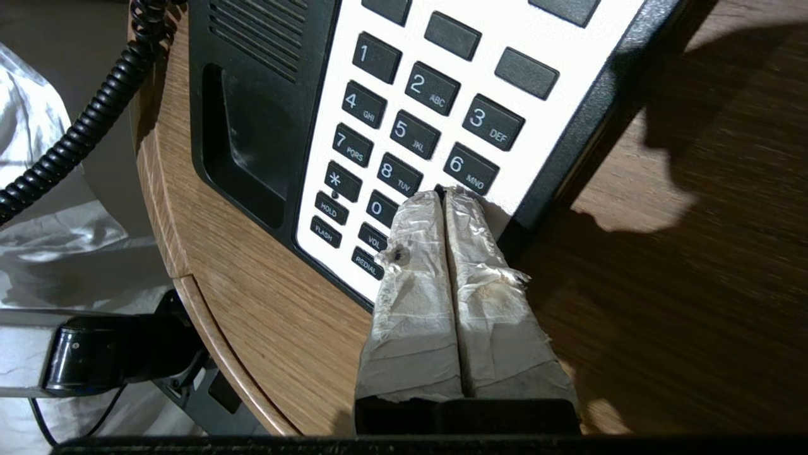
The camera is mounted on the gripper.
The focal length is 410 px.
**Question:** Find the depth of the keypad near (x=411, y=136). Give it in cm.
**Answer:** 12.2 cm

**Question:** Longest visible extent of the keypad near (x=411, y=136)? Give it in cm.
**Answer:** 1.5 cm

